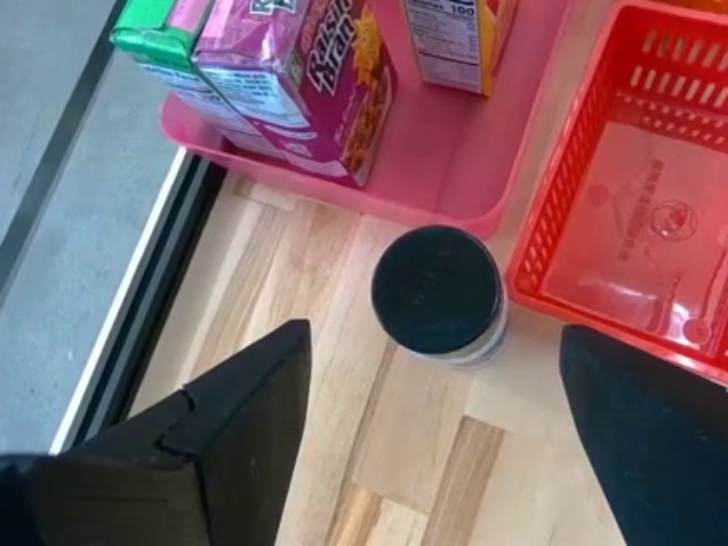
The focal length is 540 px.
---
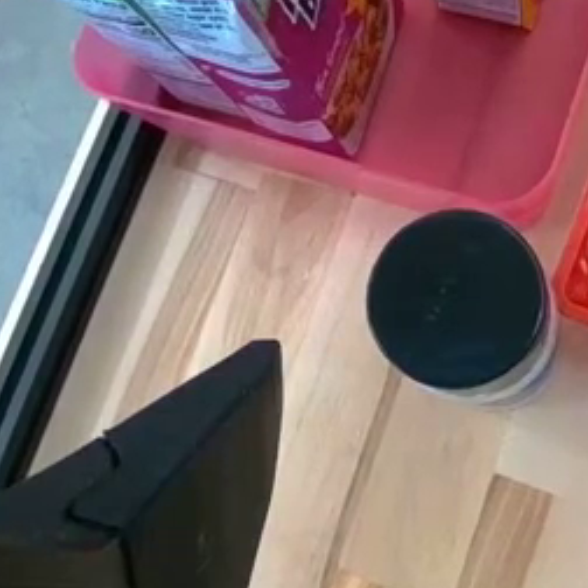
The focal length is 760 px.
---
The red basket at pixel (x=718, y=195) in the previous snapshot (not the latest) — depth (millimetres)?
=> roughly 273 mm
